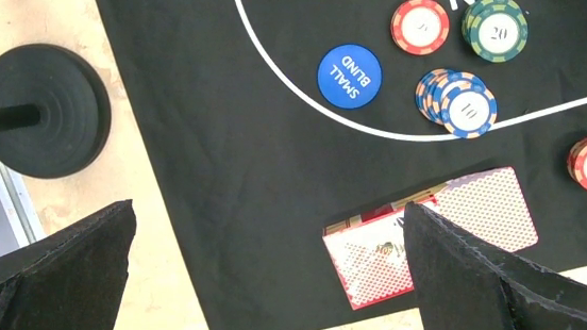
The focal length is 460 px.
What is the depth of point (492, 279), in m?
0.09
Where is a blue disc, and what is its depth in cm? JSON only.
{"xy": [350, 73], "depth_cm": 34.9}
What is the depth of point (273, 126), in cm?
36.5
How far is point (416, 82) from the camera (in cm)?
35.0
